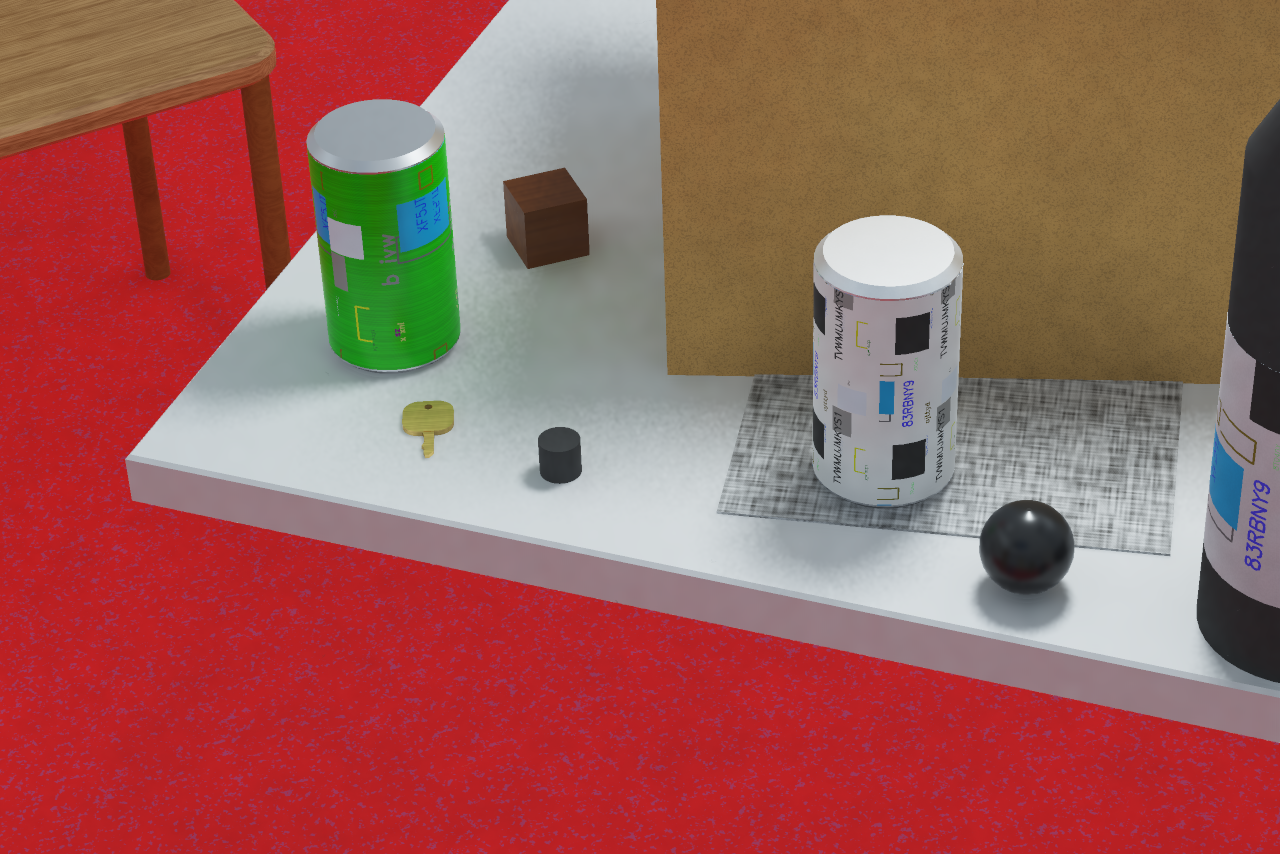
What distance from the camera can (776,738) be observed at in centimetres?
260.7

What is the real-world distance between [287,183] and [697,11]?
2.148 m

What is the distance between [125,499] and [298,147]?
2.276 feet

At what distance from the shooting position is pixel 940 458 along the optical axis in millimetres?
1324

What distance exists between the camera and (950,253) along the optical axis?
128.1cm

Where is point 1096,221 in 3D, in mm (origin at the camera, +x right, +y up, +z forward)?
(213, 96, 1357)

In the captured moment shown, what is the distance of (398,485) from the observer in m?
1.361

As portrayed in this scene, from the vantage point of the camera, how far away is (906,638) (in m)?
1.280

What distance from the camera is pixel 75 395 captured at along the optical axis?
120.94 inches

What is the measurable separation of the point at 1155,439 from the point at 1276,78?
18.0 centimetres

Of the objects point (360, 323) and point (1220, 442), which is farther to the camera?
point (360, 323)

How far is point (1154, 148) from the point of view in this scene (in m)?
1.332

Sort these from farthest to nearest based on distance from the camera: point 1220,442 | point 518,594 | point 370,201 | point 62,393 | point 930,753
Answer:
point 62,393 > point 518,594 > point 930,753 > point 370,201 > point 1220,442

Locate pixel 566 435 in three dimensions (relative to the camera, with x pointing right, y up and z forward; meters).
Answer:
(-0.034, -0.004, 1.357)

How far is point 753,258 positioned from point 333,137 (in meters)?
0.208

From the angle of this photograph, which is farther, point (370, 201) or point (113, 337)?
point (113, 337)

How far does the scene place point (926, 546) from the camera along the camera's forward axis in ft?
4.305

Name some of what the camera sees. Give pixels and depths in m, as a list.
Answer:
- cap (560,455): 1.348 m
